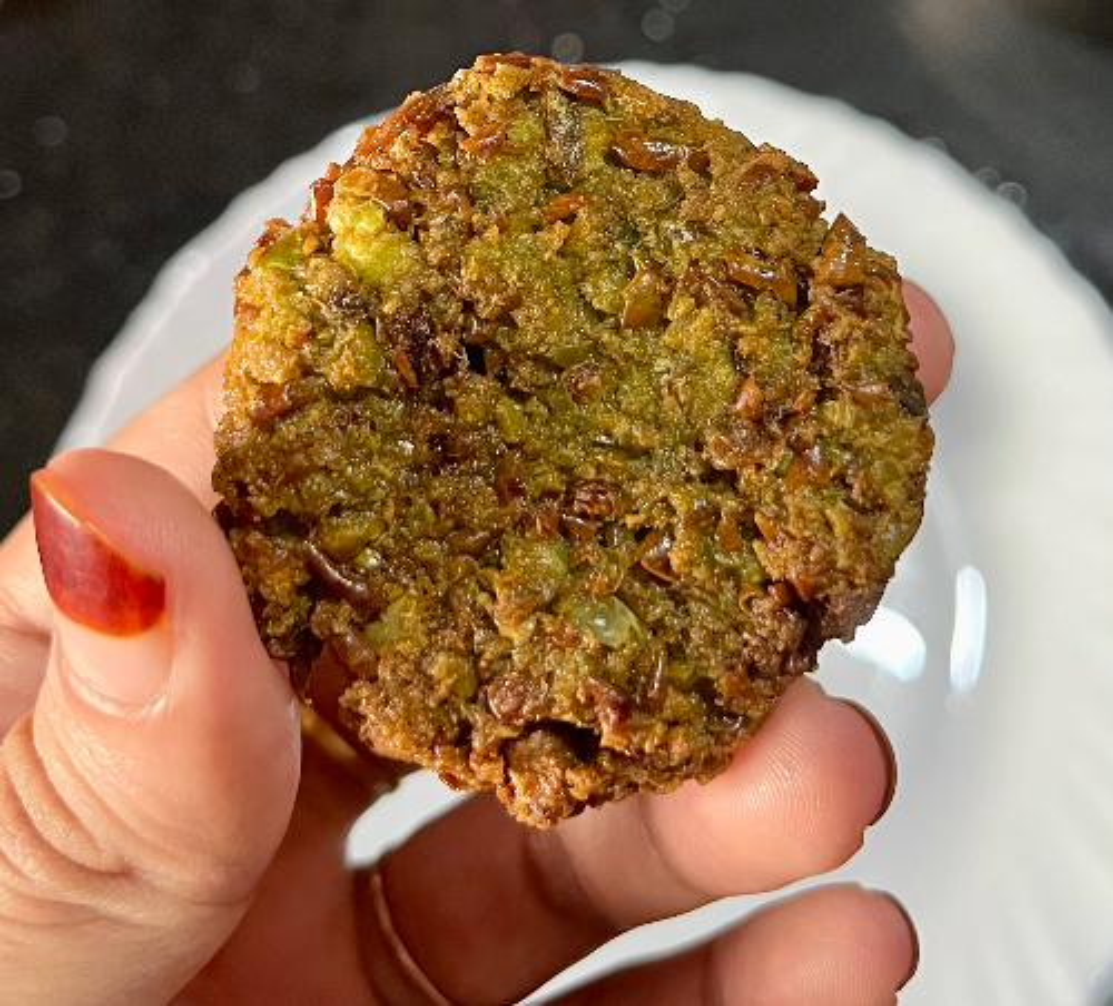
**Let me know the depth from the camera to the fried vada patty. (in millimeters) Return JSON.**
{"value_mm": 129}

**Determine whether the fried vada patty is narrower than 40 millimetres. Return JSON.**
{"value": false}

